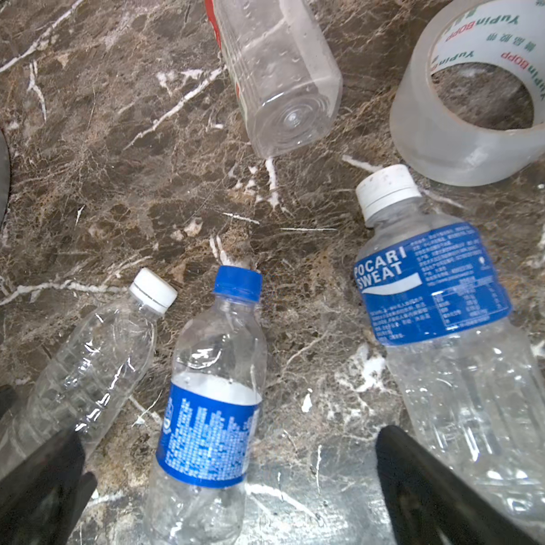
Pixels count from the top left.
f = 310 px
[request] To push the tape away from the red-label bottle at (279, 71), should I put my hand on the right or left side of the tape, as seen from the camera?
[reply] left
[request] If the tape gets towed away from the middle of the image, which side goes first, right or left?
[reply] right
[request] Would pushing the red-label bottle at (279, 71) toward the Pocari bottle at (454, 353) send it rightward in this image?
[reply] yes
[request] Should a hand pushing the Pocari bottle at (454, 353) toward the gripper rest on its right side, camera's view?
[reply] yes
